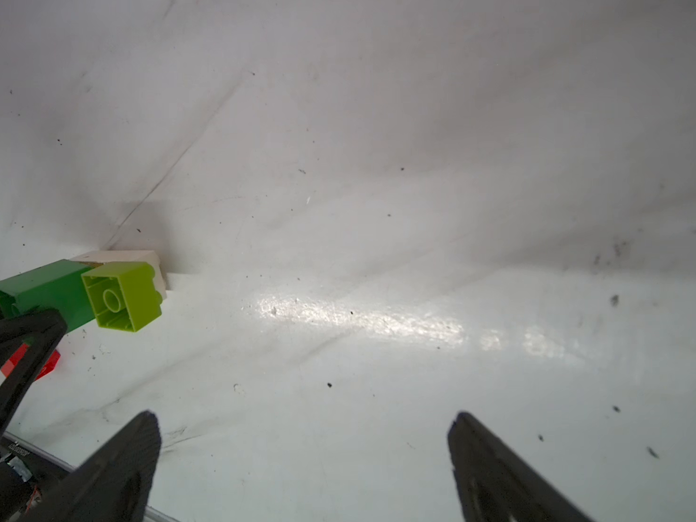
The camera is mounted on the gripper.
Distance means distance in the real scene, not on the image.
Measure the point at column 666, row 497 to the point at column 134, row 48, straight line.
about 30.8 cm
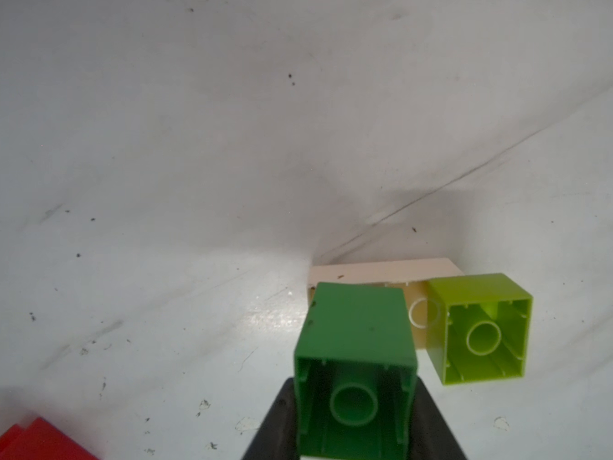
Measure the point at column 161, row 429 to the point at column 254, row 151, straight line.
about 14.0 cm
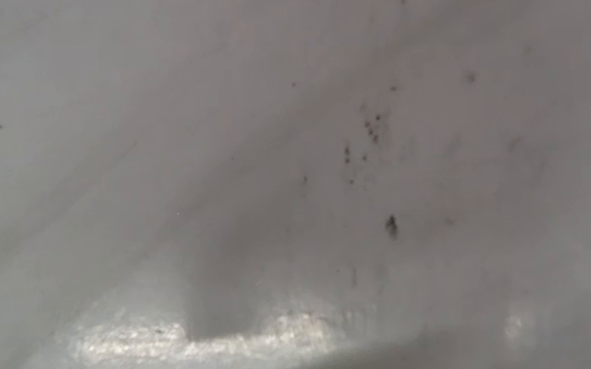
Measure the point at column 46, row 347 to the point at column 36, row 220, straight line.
about 3.1 cm
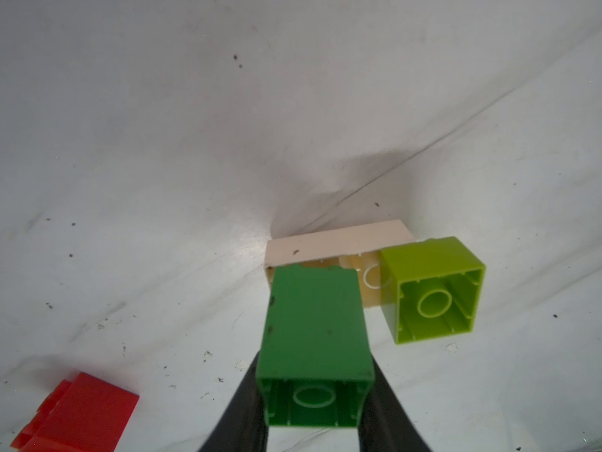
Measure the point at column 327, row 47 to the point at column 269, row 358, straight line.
about 9.7 cm
